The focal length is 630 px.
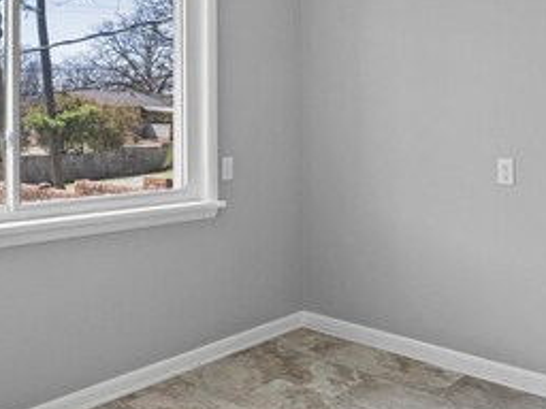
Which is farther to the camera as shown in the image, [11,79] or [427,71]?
[427,71]

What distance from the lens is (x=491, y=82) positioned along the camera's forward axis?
2.81 m

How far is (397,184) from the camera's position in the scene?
322cm

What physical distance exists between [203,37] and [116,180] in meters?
0.82

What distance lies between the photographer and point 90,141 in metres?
2.74

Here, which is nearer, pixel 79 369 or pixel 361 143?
pixel 79 369

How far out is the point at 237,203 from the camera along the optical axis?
10.8ft

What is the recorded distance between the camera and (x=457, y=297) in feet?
10.1

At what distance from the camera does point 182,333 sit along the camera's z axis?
308cm

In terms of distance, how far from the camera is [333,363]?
3.19 meters

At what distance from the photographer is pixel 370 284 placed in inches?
134

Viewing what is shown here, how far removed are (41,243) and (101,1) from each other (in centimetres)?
110

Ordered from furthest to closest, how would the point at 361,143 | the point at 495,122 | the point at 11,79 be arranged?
the point at 361,143 > the point at 495,122 > the point at 11,79

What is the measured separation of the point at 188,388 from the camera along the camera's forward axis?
9.50 feet

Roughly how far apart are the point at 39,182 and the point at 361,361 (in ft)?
5.77

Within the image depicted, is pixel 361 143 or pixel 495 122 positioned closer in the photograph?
pixel 495 122

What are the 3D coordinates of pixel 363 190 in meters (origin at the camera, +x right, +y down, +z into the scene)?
(0.48, -0.09, 3.37)

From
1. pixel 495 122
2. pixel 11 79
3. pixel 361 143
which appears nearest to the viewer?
pixel 11 79

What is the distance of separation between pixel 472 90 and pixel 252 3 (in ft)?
4.01

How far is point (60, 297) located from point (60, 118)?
734 millimetres

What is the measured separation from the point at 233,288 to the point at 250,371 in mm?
435

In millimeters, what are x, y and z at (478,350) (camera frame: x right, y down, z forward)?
(954, 658, 3028)

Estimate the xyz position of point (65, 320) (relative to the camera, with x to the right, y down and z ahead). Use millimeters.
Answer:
(-842, 454, 2604)
